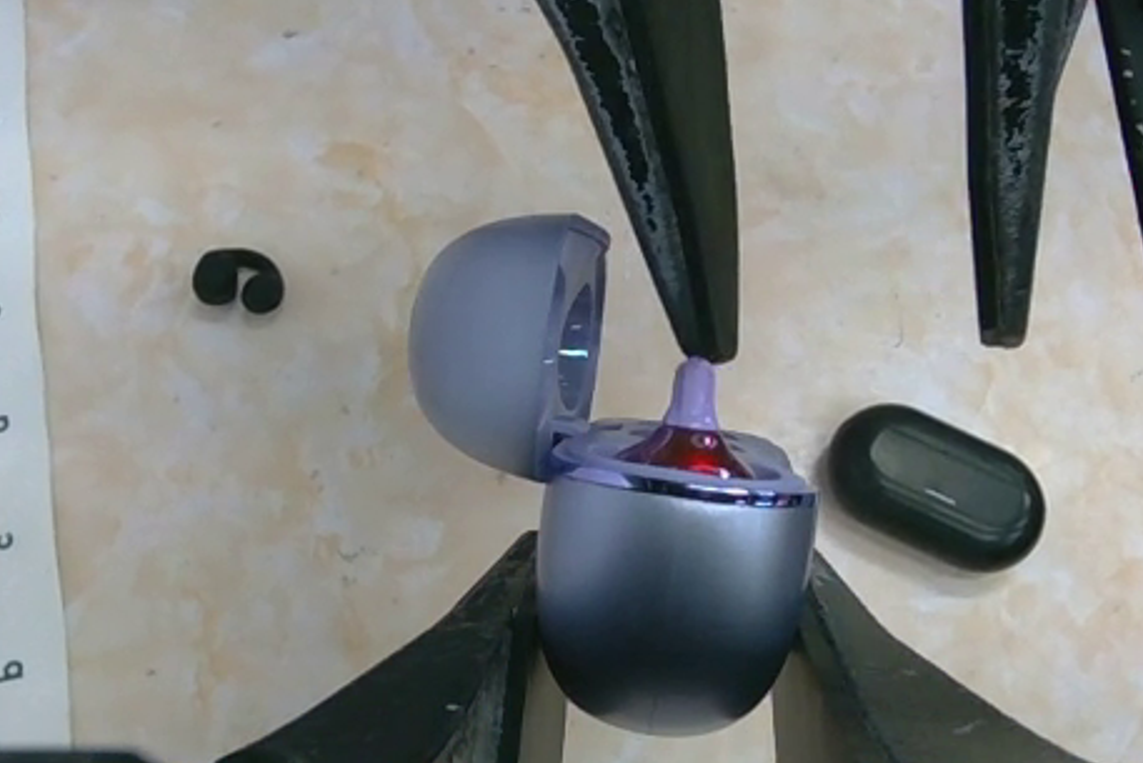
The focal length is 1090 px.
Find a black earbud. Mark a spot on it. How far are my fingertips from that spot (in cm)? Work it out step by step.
Where the fingertips would meet: at (665, 571), depth ≈ 14.9 cm
Black earbud: at (231, 261), depth ≈ 33.7 cm
Ahead = object depth - fingertip depth = 33.7 - 14.9 = 18.8 cm
Right of the fingertips ≈ -13.6 cm
Down from the fingertips ≈ -7.2 cm
Straight-line distance = √(ahead² + right² + down²) = √(18.8² + (-13.6)² + (-7.2)²) = 24.3 cm
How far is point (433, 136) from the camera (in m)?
0.371
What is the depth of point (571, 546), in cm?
10.0
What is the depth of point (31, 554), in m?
0.305
